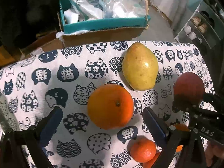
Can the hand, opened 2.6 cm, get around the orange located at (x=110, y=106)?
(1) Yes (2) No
(2)
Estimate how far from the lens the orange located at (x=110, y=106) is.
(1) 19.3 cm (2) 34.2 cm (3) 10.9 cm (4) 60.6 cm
(3)
